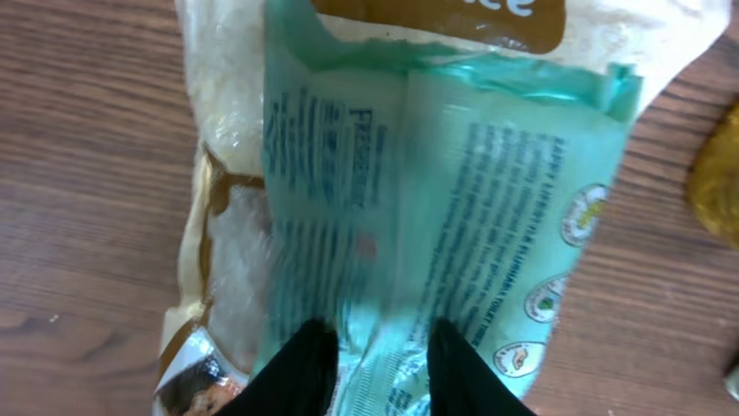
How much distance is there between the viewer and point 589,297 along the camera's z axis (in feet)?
0.489

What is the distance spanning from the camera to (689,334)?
0.152 meters

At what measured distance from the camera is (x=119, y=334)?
0.168 metres

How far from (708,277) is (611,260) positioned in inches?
1.52

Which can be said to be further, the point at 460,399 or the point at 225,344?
the point at 225,344

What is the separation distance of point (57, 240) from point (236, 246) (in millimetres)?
93

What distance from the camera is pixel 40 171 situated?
0.143m

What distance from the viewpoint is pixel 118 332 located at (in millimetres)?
168

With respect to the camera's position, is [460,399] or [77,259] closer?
[460,399]

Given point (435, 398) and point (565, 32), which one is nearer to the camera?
point (435, 398)

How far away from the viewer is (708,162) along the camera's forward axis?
12.3cm

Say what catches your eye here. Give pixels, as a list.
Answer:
- teal printed packet (462, 197)
- clear rice bag (232, 151)

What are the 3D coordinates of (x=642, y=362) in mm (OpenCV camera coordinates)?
(116, 65, 158)

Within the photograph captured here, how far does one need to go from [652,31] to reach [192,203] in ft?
0.539

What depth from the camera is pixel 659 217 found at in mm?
136

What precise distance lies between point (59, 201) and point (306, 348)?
0.440 ft

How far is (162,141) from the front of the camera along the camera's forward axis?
0.447 ft

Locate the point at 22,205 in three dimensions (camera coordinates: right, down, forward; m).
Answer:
(-0.139, -0.002, 0.148)
